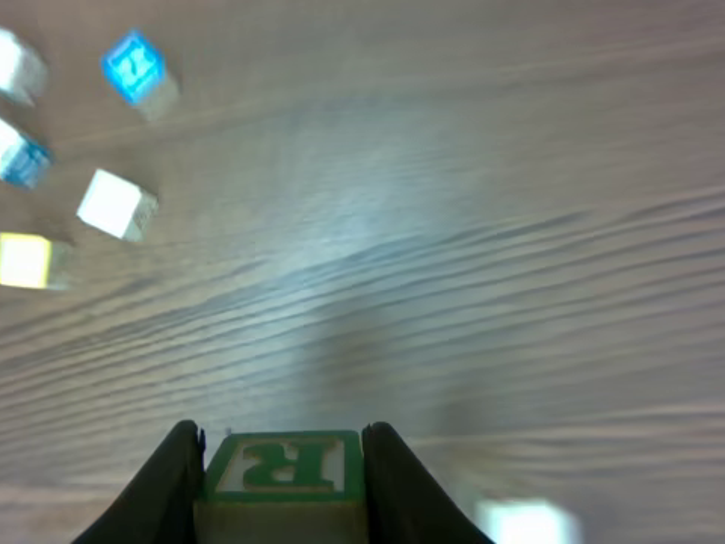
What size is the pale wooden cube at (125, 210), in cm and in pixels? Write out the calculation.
Physical size ≈ 4.0 cm
Endpoints: (86, 192), (149, 221)
Size in the image = √((149 - 86)² + (221 - 192)²) = 69 px
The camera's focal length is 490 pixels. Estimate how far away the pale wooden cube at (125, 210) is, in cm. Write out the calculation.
Distance = focal length · physical size / size in the image = 490 · 4.0 / 69 = 28.4 cm
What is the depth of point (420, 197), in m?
0.31
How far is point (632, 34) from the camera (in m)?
0.30
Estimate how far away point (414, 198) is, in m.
0.31
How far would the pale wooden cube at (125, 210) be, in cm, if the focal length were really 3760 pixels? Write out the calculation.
Distance = focal length · physical size / size in the image = 3760 · 4.0 / 69 = 218.0 cm
